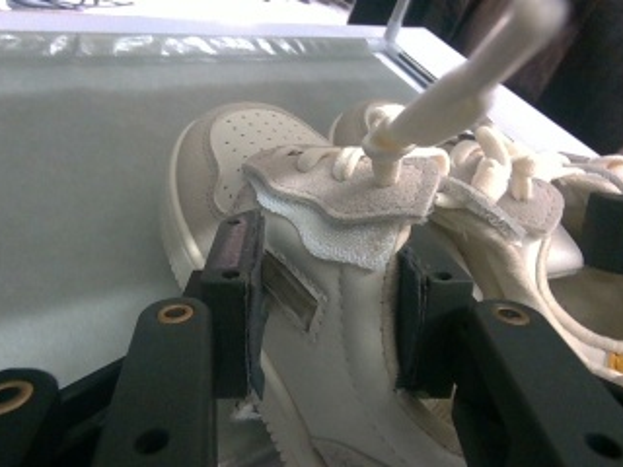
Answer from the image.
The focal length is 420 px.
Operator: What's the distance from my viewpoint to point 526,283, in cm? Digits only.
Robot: 10.0
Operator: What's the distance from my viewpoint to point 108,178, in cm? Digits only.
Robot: 18.9
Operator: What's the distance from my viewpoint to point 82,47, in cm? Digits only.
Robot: 25.2
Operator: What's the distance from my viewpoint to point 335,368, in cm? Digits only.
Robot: 8.9
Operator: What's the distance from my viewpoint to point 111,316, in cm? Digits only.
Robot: 14.6
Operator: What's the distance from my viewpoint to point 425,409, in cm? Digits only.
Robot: 8.3
